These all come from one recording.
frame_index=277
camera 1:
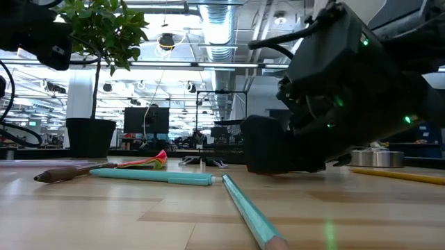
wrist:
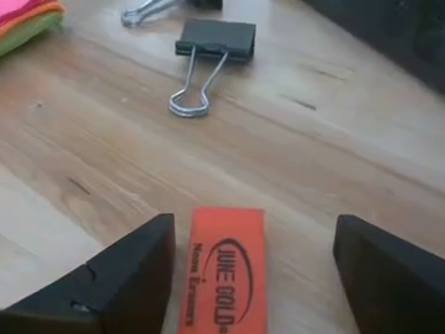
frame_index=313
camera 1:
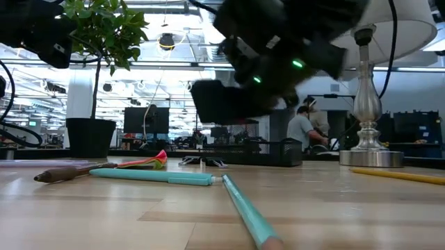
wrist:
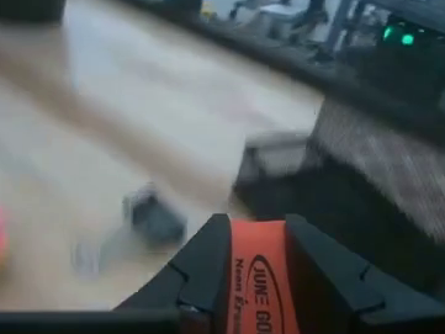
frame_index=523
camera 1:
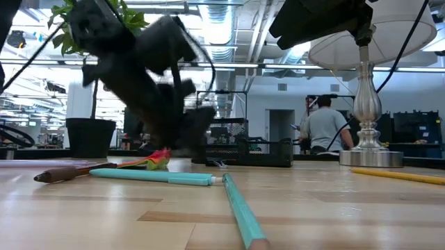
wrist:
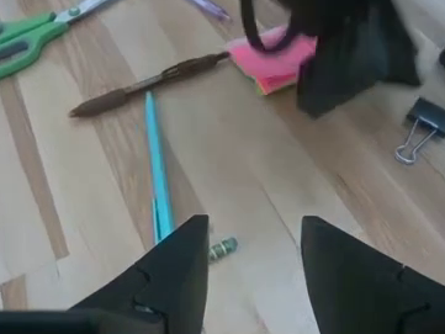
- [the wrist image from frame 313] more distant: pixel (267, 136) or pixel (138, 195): pixel (267, 136)
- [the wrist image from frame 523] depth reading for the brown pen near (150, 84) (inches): 12.9
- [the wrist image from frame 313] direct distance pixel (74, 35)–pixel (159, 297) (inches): 15.5
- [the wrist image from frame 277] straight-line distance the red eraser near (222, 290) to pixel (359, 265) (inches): 1.2
